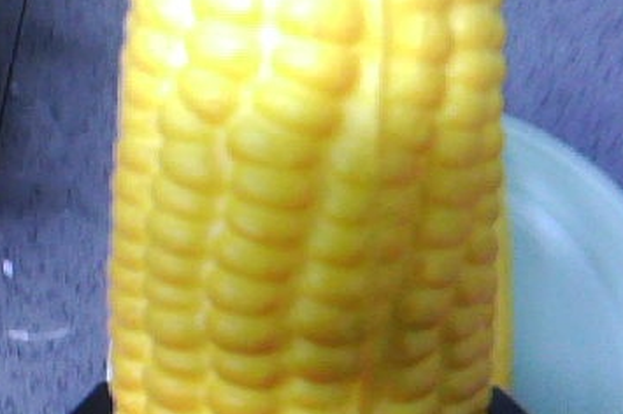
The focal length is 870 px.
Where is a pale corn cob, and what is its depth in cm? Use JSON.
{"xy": [309, 264], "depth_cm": 8.3}
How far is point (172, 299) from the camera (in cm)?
8.7
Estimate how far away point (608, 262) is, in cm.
31.3
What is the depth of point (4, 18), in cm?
33.7
